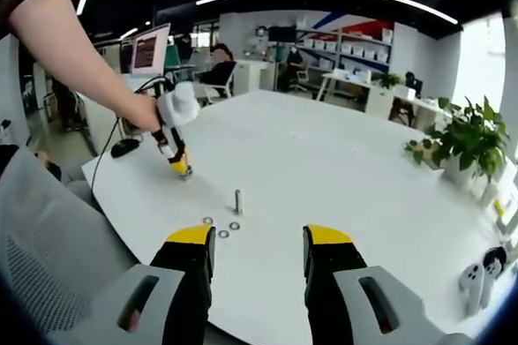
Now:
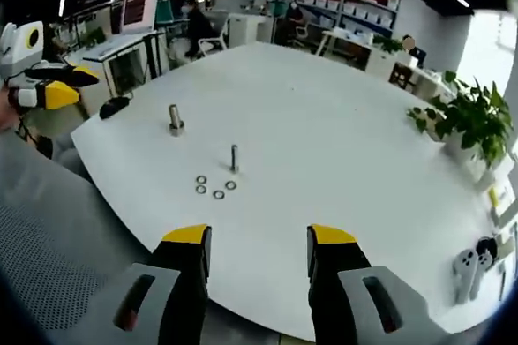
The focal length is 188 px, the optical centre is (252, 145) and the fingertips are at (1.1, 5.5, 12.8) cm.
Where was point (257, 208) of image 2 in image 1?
[259, 247]
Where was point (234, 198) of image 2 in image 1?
[238, 238]
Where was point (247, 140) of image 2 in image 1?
[250, 185]
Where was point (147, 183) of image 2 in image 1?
[157, 220]
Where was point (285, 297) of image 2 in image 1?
[285, 326]
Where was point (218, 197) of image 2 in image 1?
[223, 236]
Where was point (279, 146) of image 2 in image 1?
[280, 190]
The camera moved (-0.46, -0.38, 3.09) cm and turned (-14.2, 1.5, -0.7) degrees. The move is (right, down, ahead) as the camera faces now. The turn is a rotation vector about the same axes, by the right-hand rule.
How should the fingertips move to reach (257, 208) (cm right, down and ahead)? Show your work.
In image 1: (259, 247)
Lens distortion: too large to triangulate
Depth by eye ~ 27.4 cm
Right of the camera ~ 0.8 cm
Down from the camera ~ 9.6 cm
Offset = (right, down, depth) - fingertips = (0.8, 9.6, 27.4) - (1.1, 5.5, 12.8) = (-0.3, 4.1, 14.6) cm
Would the fingertips close on that exact spot? no
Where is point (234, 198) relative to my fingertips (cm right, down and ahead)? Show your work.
In image 1: (238, 238)
Lens distortion: too large to triangulate
Depth by eye ~ 28.6 cm
Right of the camera ~ -2.8 cm
Down from the camera ~ 8.3 cm
Offset = (right, down, depth) - fingertips = (-2.8, 8.3, 28.6) - (1.1, 5.5, 12.8) = (-3.9, 2.8, 15.8) cm
Would the fingertips close on that exact spot? no
